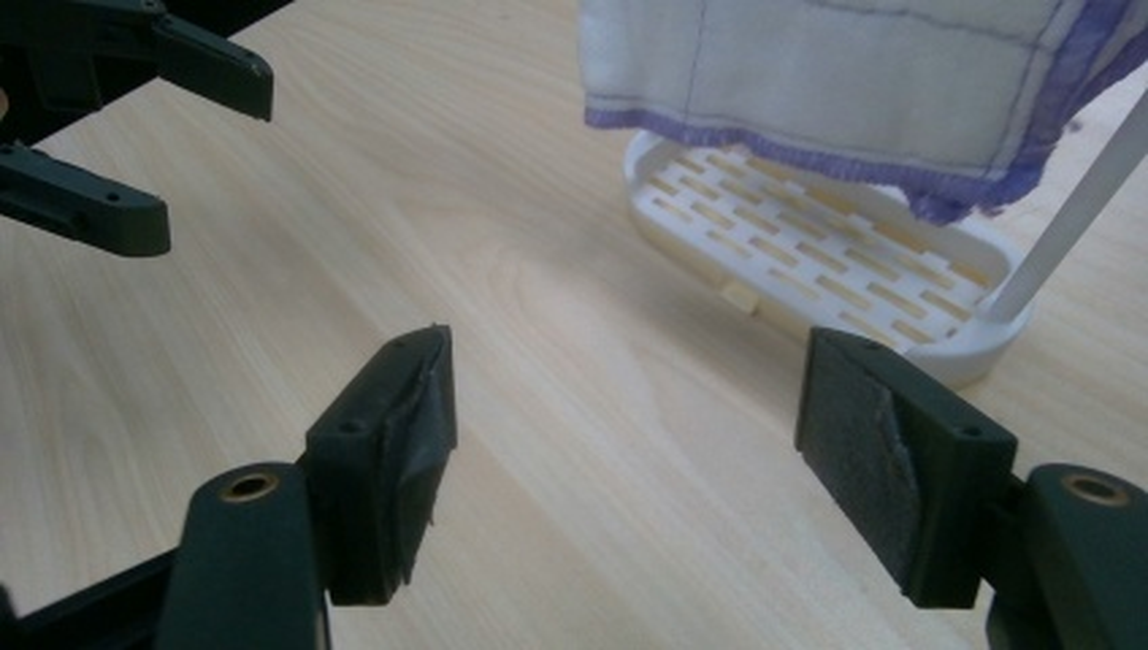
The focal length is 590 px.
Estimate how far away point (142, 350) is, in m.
0.28
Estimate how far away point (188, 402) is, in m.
0.26
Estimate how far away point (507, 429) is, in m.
0.23
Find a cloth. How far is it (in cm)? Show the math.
Position in the image: (919, 96)
Opposite edges: (586, 111), (1076, 111)
Size in pixels = 1076 - 586 = 490 px
Actual size: about 12.3 cm
Distance from the camera = focal length * actual size / size in pixels = 590 * 12.3 / 490 = 14.8 cm
